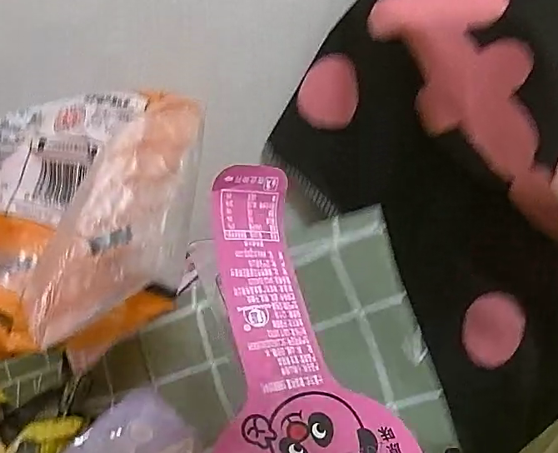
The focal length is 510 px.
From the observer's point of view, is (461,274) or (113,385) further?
(113,385)

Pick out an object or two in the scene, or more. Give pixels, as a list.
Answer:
- pink wrapper (303,445)

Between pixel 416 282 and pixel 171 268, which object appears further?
pixel 416 282

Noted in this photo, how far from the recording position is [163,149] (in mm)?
170

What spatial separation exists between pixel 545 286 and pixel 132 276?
19.0cm

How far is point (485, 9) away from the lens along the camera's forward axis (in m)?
0.213

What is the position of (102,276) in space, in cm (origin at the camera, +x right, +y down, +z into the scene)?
(-5.5, 1.4, 15.4)

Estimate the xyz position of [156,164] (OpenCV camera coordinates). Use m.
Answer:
(-0.040, -0.021, 0.168)

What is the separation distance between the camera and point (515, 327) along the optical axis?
0.245m

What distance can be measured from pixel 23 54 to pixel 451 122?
25.5cm

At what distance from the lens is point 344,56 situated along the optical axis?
0.276m

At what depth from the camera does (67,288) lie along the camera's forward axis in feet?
0.492

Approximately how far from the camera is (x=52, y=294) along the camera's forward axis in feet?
0.484

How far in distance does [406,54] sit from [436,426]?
0.611 ft

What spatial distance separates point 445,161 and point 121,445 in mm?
240

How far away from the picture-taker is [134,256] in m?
0.159

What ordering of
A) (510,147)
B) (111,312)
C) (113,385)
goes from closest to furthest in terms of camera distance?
1. (111,312)
2. (510,147)
3. (113,385)

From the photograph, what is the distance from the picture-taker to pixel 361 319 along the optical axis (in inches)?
9.81
